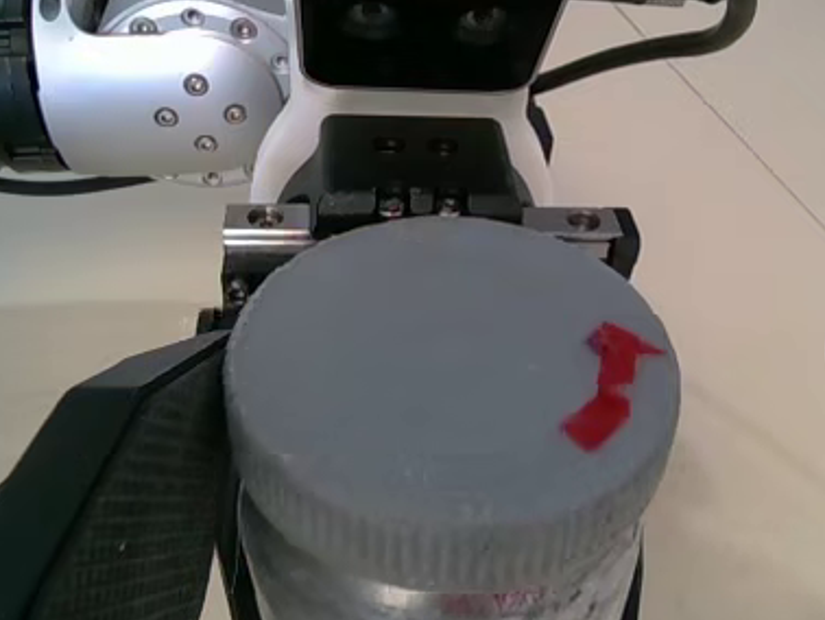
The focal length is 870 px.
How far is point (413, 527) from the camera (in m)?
0.069
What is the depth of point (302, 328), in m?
0.086
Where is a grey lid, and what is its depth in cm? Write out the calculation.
Pixel: (413, 361)
Endpoints: (228, 404), (677, 404)
Size in pixels = 677 − 228 = 449 px
Physical size ≈ 4.1 cm
Depth = focal length × physical size ÷ size in pixels = 870 × 4.1 ÷ 449 = 7.9 cm
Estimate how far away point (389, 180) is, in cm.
14.7
